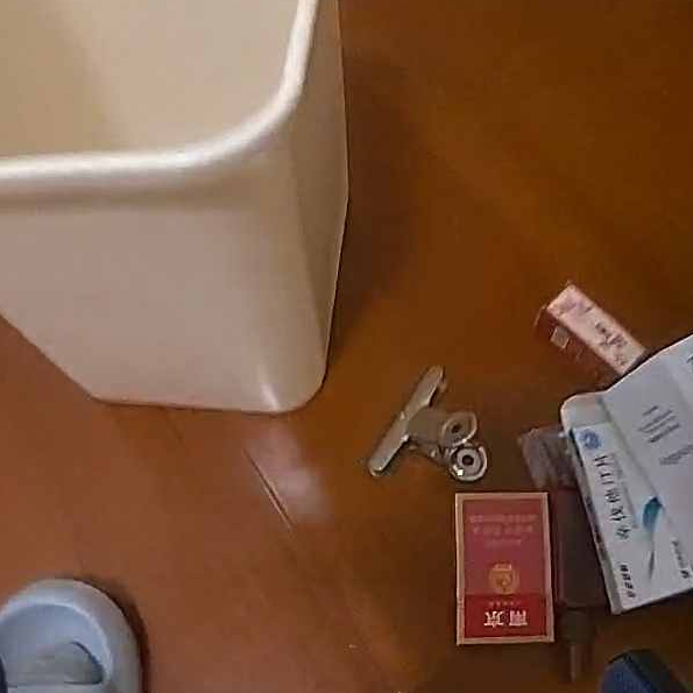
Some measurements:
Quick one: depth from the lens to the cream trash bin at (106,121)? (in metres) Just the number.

0.434

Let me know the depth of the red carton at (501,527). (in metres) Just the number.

0.413

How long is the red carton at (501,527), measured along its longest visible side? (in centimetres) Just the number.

8.9

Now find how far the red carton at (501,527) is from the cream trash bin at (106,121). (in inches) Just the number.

14.2

